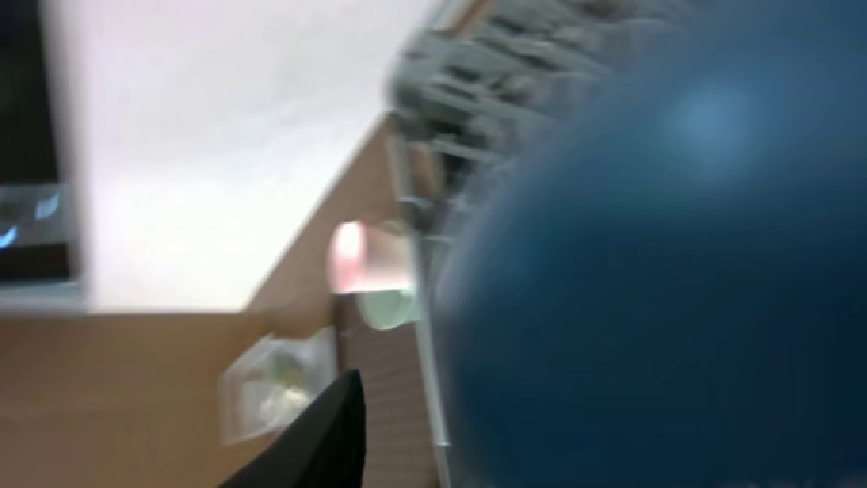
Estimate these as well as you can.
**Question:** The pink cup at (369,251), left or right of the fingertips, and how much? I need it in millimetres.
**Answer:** The left-right offset of the pink cup at (369,251) with respect to the end effector is 64 millimeters to the left.

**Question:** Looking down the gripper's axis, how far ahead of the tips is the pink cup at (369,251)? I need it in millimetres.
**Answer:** Moving straight along its axis, the tool tip reaches the level of the pink cup at (369,251) after 332 millimeters.

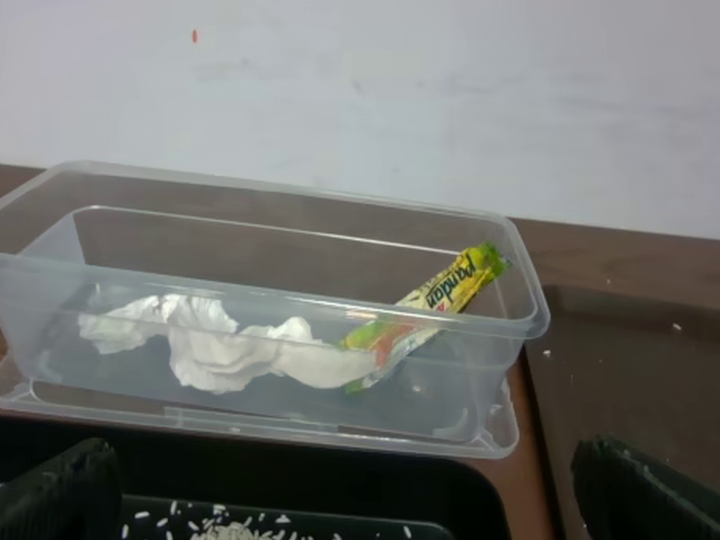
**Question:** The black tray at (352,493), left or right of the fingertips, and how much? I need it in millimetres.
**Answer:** The left-right offset of the black tray at (352,493) with respect to the end effector is 5 millimeters to the right.

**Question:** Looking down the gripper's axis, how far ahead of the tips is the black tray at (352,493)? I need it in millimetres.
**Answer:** Moving straight along its axis, the tool tip reaches the level of the black tray at (352,493) after 116 millimeters.

